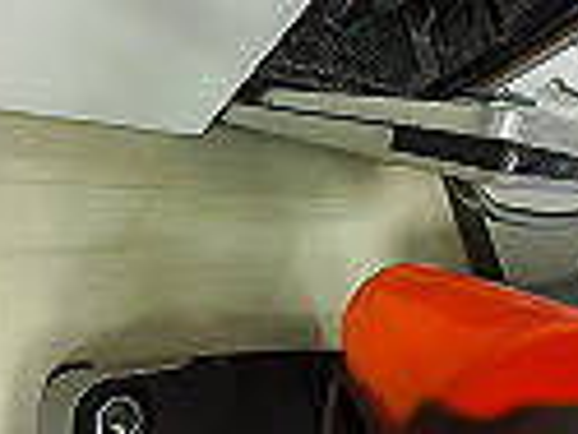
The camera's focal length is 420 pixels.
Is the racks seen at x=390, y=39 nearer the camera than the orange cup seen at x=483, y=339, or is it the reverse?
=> orange cup
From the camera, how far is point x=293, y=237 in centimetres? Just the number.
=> 118.2
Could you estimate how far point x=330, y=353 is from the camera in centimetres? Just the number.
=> 80.1
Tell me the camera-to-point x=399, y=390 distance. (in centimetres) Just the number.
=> 11.4
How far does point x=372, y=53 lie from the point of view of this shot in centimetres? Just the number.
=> 120.3
